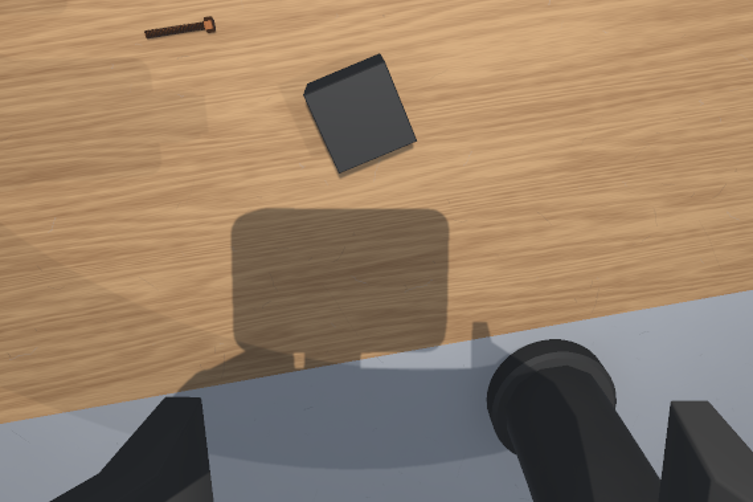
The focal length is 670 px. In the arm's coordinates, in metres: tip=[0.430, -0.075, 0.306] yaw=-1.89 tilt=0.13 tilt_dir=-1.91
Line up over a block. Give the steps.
Block: at (359, 113)
Spot straight below the gripper: (364, 114)
Offset right in the image ~ -0.003 m
Offset up in the image ~ 0.001 m
Image right, in the arm's axes = (cos(yaw), sin(yaw)) = (cos(-1.89), sin(-1.89)) = (-0.314, -0.949)
Image up, in the arm's axes = (-sin(yaw), cos(yaw)) = (0.949, -0.314)
Move = offset right * image right + offset up * image up = -0.003 * (-0.314, -0.949) + 0.001 * (0.949, -0.314) = (0.002, 0.003) m
New position = tip + move = (0.430, -0.075) + (0.002, 0.003) = (0.432, -0.072) m
Length of the move = sqrt(0.002**2 + 0.003**2) = 0.004 m
Lined up to begin with (within 0.02 m)? 0.004 < 0.02, so yes
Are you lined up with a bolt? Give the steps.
Bolt: at (184, 28)
Spot straight below the gripper: (364, 114)
Offset right in the image ~ -0.099 m
Offset up in the image ~ 0.044 m
Image right, in the arm's axes = (cos(yaw), sin(yaw)) = (cos(-1.89), sin(-1.89)) = (-0.314, -0.949)
Image up, in the arm's axes = (-sin(yaw), cos(yaw)) = (0.949, -0.314)
Move = offset right * image right + offset up * image up = -0.099 * (-0.314, -0.949) + 0.044 * (0.949, -0.314) = (0.073, 0.080) m
New position = tip + move = (0.430, -0.075) + (0.073, 0.080) = (0.503, 0.005) m
Length of the move = sqrt(0.073**2 + 0.080**2) = 0.108 m
Lined up (within 0.02 m)? 0.108 >= 0.02, so no
